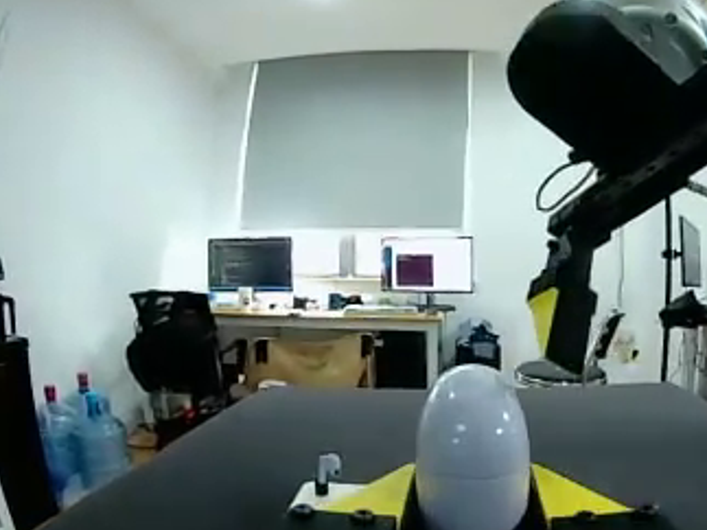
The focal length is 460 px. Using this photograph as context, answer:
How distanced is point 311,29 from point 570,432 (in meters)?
2.845

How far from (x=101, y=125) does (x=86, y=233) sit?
56.0cm

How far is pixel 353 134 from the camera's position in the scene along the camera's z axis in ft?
9.829

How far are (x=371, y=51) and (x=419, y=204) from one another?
3.812 feet

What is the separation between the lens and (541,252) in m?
2.718

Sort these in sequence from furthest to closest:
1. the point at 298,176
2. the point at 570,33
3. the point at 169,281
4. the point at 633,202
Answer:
the point at 298,176 → the point at 169,281 → the point at 633,202 → the point at 570,33

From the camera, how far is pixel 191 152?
9.803 feet

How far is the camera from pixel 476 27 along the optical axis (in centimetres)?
250.9

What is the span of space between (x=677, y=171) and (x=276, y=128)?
3171 millimetres

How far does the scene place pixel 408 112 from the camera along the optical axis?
115.14 inches

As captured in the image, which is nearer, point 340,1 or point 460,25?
point 340,1

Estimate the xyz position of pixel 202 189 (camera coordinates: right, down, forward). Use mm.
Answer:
(-1094, -533, 3144)

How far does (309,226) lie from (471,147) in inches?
45.92

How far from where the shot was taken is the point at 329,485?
0.350 meters

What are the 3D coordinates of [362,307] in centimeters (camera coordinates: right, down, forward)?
(4.4, 21.9, 238.7)

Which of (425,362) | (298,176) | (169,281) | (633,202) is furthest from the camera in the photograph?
(298,176)

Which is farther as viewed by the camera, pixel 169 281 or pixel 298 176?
pixel 298 176

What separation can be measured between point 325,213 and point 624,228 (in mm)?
1972

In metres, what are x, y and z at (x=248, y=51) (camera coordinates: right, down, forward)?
(-0.810, -1.478, 2.960)

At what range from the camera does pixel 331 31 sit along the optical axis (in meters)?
2.693

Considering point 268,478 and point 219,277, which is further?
point 219,277

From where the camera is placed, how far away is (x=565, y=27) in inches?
6.71

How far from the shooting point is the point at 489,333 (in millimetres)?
2478
